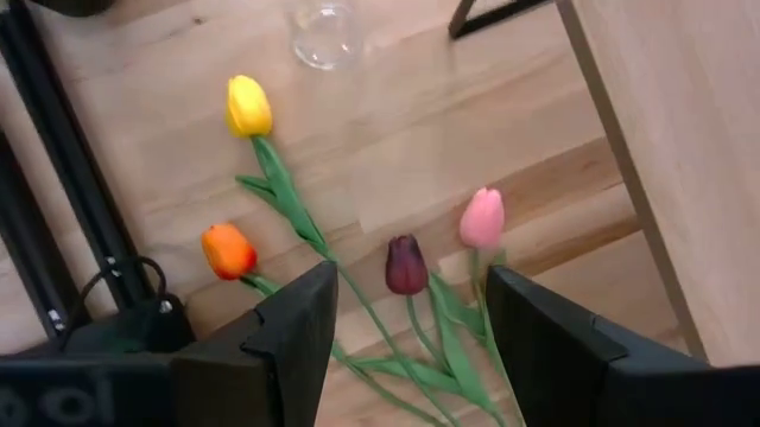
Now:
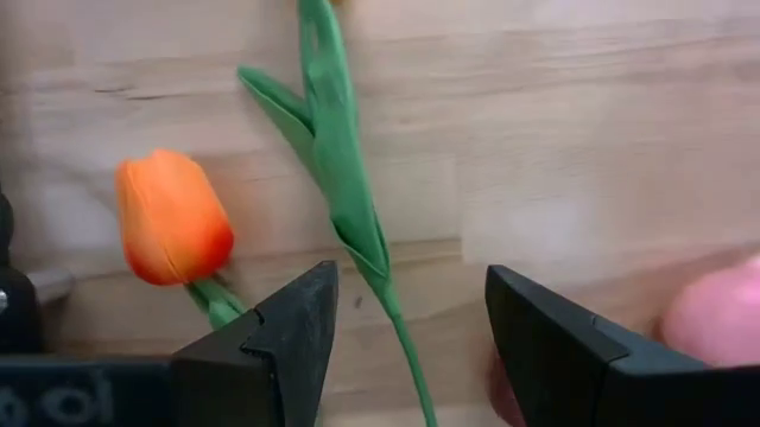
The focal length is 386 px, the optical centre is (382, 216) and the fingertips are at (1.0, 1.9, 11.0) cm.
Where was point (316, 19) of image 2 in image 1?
[262, 150]
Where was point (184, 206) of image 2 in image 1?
[233, 245]
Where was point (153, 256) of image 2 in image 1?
[228, 268]
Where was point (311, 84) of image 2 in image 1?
[268, 177]
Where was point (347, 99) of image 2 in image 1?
[284, 178]
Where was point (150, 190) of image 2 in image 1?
[219, 242]
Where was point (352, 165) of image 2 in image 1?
[297, 204]
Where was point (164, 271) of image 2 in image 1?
[234, 273]
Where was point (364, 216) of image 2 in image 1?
[307, 225]
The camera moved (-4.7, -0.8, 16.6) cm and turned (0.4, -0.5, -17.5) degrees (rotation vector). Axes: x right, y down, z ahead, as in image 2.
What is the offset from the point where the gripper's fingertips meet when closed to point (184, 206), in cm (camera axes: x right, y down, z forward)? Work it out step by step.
Match in image 1: (233, 245)
Lens distortion: small
With the camera's turn undone = (233, 245) rotated by (-0.4, 0.5, 17.5) degrees = (235, 202)
Shift in x = 235 − 184 = 51 px
Pixels from centre = 235 − 382 = -147 px
Depth = (focal length × move right − pixels from centre × move ahead) / shift = (386 × (-4.7) − (-147) × 16.6) / 51 = (-1814.2 − (-2440.2)) / 51 = 626 / 51 = 12.3 cm
Right of the camera = (x − centre x) × depth / focal length = (184 − 382) × 12.3 / 386 = -6.3 cm
Down from the camera = (y − centre y) × depth / focal length = (206 − 216) × 12.3 / 386 = -0.3 cm
From the fingertips = (right, down, depth) − fingertips = (-6.3, -0.3, 12.3) − (1.0, 1.9, 11.0) = (-7.3, -2.2, 1.3) cm
Between the fingers? no
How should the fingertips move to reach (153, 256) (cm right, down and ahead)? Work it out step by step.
Match in image 1: (228, 268)
Lens distortion: small
With the camera's turn undone = (228, 268) rotated by (-0.4, 0.5, 17.5) degrees = (223, 222)
Shift in x = 223 − 153 = 70 px
Pixels from centre = 223 − 382 = -159 px
Depth = (focal length × move right − pixels from centre × move ahead) / shift = (386 × (-4.7) − (-159) × 16.6) / 70 = (-1814.2 − (-2639.4)) / 70 = 825.2 / 70 = 11.8 cm
Right of the camera = (x − centre x) × depth / focal length = (153 − 382) × 11.8 / 386 = -7.0 cm
Down from the camera = (y − centre y) × depth / focal length = (256 − 216) × 11.8 / 386 = 1.2 cm
From the fingertips = (right, down, depth) − fingertips = (-7.0, 1.2, 11.8) − (1.0, 1.9, 11.0) = (-8.0, -0.7, 0.8) cm
Between the fingers? no
